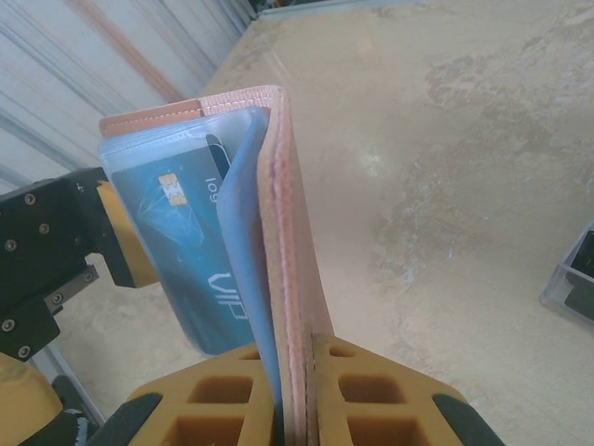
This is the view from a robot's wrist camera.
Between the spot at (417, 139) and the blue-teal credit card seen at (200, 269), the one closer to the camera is the blue-teal credit card seen at (200, 269).
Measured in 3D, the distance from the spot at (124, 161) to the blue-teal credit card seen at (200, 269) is 45 millimetres.
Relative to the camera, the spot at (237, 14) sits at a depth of 800 millimetres.
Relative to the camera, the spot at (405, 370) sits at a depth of 72 millimetres.
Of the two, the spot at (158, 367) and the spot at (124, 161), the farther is the spot at (158, 367).
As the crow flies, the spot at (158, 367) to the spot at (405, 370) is 441 millimetres.
